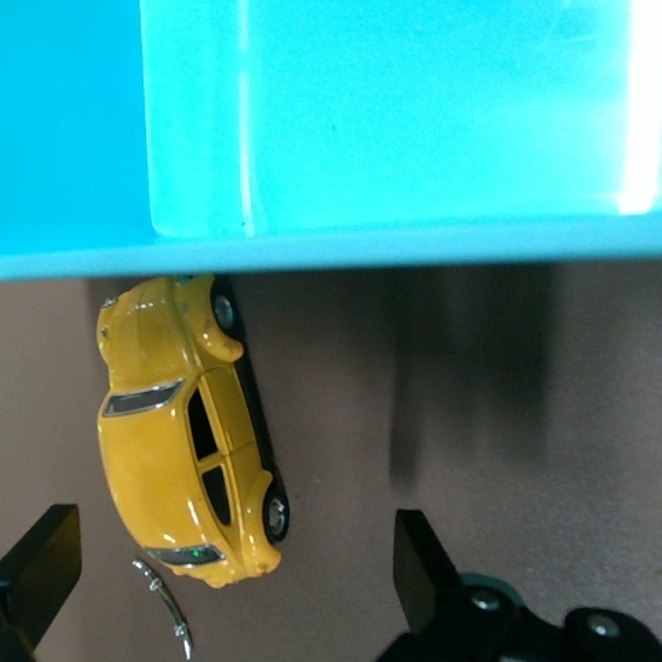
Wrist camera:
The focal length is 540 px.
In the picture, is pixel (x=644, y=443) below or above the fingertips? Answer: above
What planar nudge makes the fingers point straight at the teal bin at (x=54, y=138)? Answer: 0.054 m to the left / 0.121 m up
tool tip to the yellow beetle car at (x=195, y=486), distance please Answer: 0.023 m
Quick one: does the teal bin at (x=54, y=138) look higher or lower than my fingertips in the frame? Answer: higher
